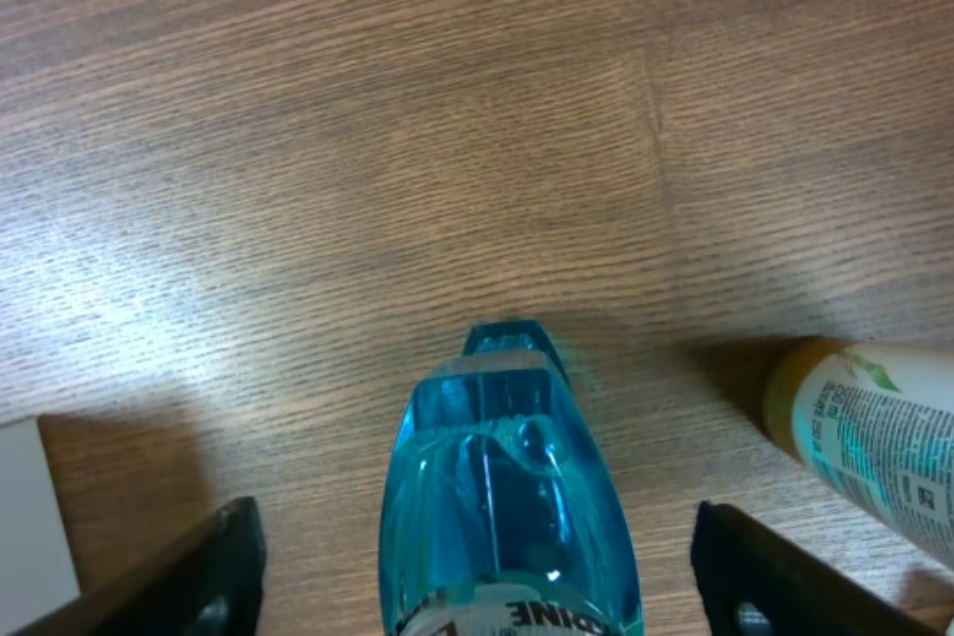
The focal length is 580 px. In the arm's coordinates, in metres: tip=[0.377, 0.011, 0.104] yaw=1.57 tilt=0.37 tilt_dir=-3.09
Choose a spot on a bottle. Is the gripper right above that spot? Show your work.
Bottle: at (924, 426)
Spot straight below the gripper: (491, 526)
Error right in the picture ≈ 0.096 m
Error up in the picture ≈ 0.009 m
Picture right, in the arm's axes = (cos(yaw), sin(yaw)) = (cos(1.57), sin(1.57)) = (0.001, 1.000)
Picture up, in the arm's axes = (-sin(yaw), cos(yaw)) = (-1.000, 0.001)
Move = error right × picture right + error up × picture up = 0.096 × (0.001, 1.000) + 0.009 × (-1.000, 0.001) = (-0.009, 0.096) m
New position = tip + move = (0.377, 0.011) + (-0.009, 0.096) = (0.368, 0.107) m
Distance to move = √((-0.009)² + 0.096²) = 0.096 m
Lined up (within 0.02 m)? 0.096 ≥ 0.02, so no
